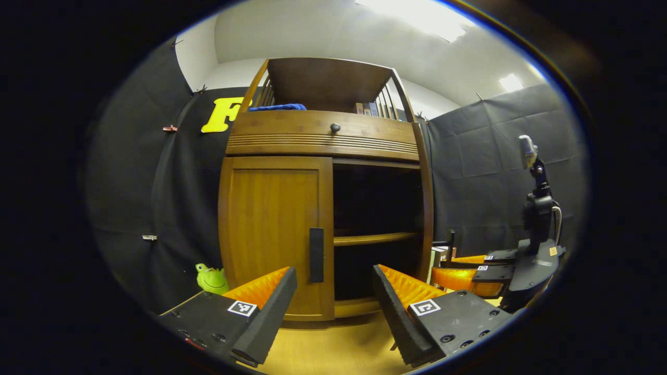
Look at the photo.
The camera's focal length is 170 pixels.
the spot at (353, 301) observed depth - 43.6 centimeters.
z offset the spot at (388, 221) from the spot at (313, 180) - 26.0 centimeters.
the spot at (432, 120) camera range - 116.5 centimeters.
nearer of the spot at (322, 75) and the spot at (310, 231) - The spot at (310, 231).
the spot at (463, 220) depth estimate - 86.7 centimeters.
